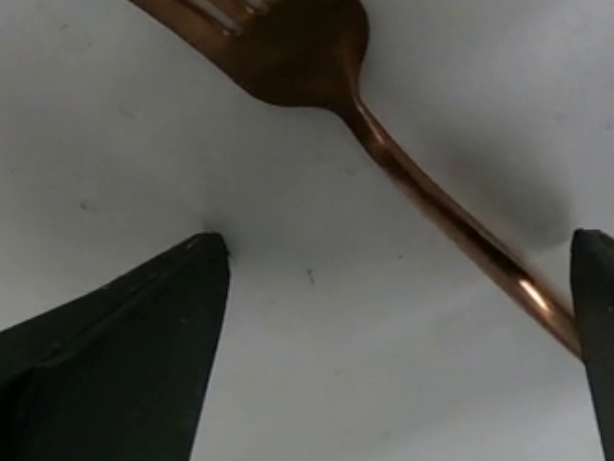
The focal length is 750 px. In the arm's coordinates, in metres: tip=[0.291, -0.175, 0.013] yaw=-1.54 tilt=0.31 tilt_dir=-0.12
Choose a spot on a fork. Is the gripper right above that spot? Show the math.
Fork: at (278, 18)
Spot straight below the gripper: (392, 238)
Offset right in the image ≈ -0.016 m
Offset up in the image ≈ 0.050 m
Image right, in the arm's axes = (cos(yaw), sin(yaw)) = (cos(-1.54), sin(-1.54)) = (0.031, -1.000)
Image up, in the arm's axes = (-sin(yaw), cos(yaw)) = (1.000, 0.031)
Move = offset right × image right + offset up × image up = -0.016 × (0.031, -1.000) + 0.050 × (1.000, 0.031) = (0.050, 0.018) m
Target = tip + move = (0.291, -0.175) + (0.050, 0.018) = (0.341, -0.157) m
Length of the move = √(0.050² + 0.018²) = 0.053 m
Lined up (within 0.02 m)? 0.053 ≥ 0.02, so no
